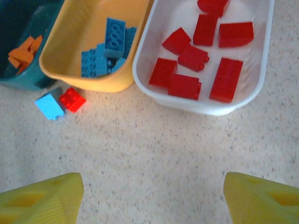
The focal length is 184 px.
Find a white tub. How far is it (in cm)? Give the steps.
Pixel: (205, 105)
Edges: (139, 45), (266, 60)
Span in pixels = √((266 − 139)² + (60 − 45)²) = 128 px
Real span ≈ 16.2 cm
Depth = focal length × real span ÷ span in pixels = 184 × 16.2 ÷ 128 = 23.3 cm
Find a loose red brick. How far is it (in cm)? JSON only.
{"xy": [72, 99], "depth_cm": 31.1}
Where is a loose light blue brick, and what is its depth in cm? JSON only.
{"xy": [49, 106], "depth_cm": 30.7}
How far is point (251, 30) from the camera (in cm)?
27.4
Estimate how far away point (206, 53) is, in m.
0.286
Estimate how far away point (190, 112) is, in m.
0.281
